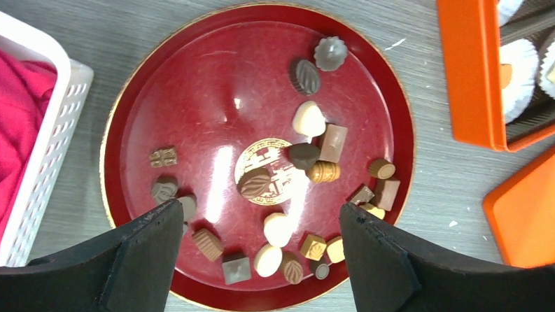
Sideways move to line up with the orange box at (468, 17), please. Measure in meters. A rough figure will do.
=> Right 0.19 m.
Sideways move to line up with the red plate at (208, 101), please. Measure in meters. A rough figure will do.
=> Left 0.05 m.
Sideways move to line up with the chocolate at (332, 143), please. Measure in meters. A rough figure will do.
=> Right 0.07 m.
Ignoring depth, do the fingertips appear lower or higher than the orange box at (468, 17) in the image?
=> Lower.
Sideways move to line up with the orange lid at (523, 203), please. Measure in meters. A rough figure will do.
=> Right 0.35 m.
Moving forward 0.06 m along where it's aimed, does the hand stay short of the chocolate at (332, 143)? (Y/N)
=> Y.
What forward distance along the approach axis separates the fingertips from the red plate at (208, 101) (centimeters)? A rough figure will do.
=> Roughly 14 cm.
